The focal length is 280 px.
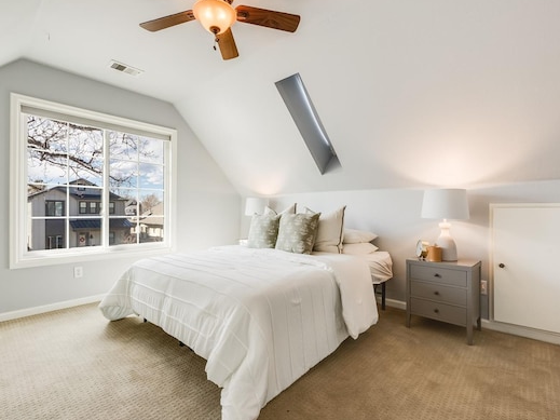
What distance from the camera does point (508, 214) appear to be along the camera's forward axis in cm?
257

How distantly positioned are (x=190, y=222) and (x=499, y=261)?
3681mm

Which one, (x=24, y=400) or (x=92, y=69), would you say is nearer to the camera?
(x=24, y=400)

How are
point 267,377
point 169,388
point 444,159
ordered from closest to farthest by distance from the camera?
point 267,377
point 169,388
point 444,159

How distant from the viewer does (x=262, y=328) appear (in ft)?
4.98

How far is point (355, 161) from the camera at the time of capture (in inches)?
130

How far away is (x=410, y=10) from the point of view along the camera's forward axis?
1975 mm

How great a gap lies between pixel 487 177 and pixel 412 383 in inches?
77.8

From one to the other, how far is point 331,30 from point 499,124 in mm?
1554

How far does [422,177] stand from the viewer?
3024 mm

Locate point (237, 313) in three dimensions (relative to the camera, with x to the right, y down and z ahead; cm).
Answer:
(-23, 57, 156)

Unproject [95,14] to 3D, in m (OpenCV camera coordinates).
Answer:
(-1.41, -1.49, 2.13)

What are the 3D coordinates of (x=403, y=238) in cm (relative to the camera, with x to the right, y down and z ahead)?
(138, 31, 321)

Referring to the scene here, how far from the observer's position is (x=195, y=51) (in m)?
2.65

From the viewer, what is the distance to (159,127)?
3.82 meters

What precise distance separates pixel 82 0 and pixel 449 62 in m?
2.71

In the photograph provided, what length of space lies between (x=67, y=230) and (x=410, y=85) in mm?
3793

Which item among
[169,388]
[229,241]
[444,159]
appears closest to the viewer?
[169,388]

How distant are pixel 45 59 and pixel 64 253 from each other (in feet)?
6.56

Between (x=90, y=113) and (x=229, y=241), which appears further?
(x=229, y=241)

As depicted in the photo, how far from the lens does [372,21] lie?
212 centimetres

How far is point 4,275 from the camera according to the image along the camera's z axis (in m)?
2.68

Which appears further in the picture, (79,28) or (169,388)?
(79,28)
